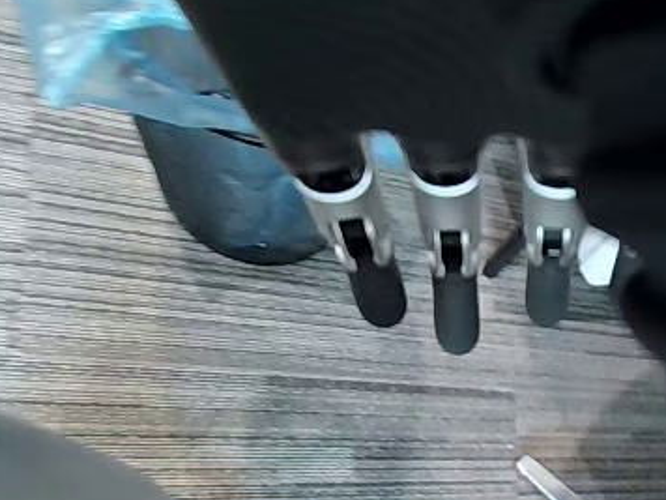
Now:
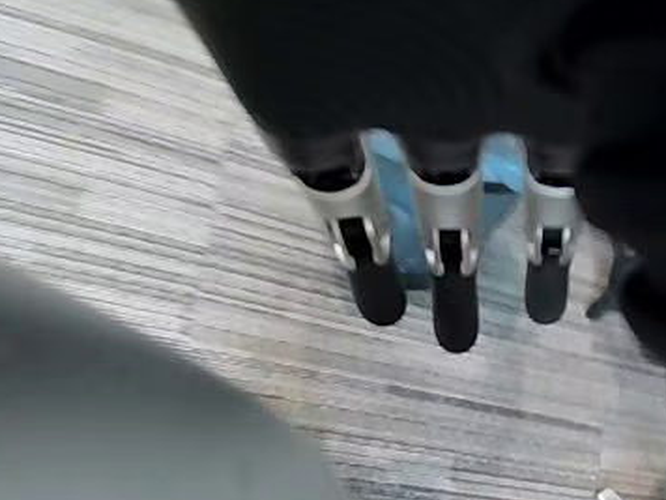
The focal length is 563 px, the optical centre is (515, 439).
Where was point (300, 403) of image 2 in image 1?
[164, 408]
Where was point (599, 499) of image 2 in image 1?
[518, 468]
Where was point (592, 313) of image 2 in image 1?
[489, 270]
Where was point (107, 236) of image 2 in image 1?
out of view
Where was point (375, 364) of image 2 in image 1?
[247, 354]
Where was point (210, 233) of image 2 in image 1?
[26, 226]
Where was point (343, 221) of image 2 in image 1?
on the gripper
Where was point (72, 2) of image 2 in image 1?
out of view
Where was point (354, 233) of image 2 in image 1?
on the gripper
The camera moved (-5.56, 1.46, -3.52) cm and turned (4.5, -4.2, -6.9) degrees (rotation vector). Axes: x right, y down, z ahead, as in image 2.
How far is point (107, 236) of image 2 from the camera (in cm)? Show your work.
Match in image 1: out of view, so can't triangulate
Estimated depth ≈ 51.3 cm
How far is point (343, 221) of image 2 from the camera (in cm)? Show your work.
Match in image 1: it moves with the camera, so can't triangulate
Estimated depth ≈ 13.8 cm
